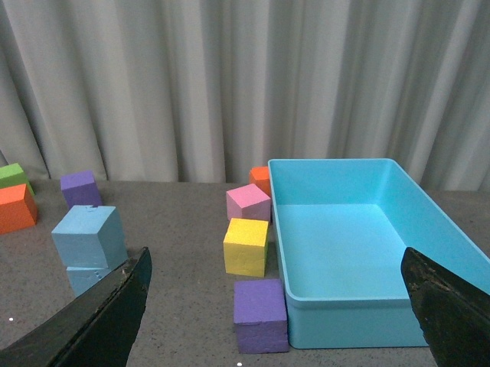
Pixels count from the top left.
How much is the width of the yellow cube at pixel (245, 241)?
Approximately 6.1 centimeters.

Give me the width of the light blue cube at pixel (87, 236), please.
It's about 9.3 centimeters across.

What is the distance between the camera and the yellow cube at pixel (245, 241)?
I'd estimate 43.3 centimeters.

